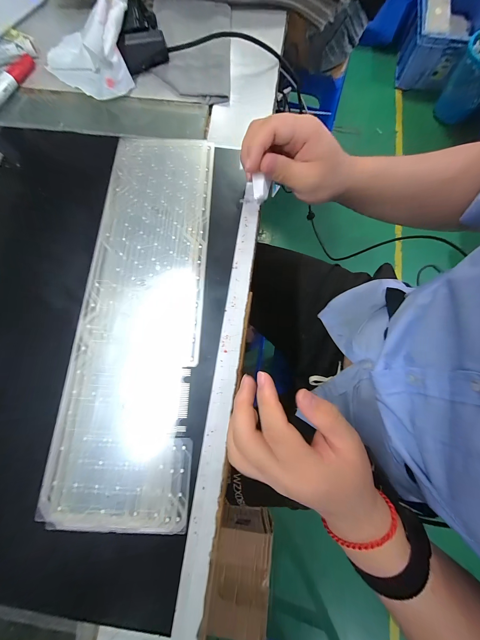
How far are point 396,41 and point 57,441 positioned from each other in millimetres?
2808

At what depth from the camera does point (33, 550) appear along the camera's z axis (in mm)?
218

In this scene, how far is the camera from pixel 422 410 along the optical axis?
0.248 meters

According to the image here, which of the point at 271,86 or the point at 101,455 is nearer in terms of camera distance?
the point at 101,455

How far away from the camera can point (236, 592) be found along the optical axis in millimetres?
707

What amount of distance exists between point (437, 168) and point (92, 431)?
476mm

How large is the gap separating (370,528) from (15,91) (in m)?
0.658

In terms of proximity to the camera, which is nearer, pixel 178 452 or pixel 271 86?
pixel 178 452

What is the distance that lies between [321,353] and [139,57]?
0.521 m

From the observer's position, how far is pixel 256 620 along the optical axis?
27.35 inches

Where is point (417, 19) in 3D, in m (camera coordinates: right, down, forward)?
(1.220, -2.062, 1.542)

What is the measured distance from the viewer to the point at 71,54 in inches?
12.44

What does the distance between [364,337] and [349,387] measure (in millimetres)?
87

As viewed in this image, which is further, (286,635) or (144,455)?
(286,635)

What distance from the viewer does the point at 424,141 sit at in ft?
5.101

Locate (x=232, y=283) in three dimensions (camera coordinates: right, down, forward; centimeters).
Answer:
(-0.8, -3.9, 24.3)

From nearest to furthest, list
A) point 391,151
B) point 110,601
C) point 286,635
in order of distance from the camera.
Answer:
point 110,601, point 286,635, point 391,151

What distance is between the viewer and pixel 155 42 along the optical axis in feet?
0.956

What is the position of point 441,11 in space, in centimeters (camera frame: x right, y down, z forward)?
(133.3, -203.8, 148.7)

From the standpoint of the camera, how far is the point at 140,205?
0.264 m

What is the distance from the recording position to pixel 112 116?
0.311m

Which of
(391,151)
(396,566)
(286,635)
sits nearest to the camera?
(396,566)

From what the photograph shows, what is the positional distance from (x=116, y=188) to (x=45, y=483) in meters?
0.315
